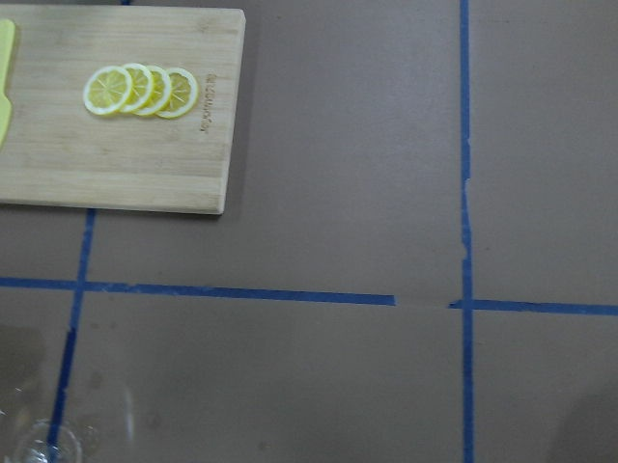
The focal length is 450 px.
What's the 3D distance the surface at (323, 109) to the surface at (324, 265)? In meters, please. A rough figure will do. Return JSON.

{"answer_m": 0.17}

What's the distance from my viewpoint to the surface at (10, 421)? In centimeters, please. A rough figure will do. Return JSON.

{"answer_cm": 43}

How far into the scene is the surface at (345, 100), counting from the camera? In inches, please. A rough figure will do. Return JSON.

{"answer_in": 20}

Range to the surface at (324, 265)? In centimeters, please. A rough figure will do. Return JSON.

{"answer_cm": 46}

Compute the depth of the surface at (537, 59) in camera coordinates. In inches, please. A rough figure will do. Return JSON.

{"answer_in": 20}

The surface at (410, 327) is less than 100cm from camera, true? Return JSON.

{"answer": true}

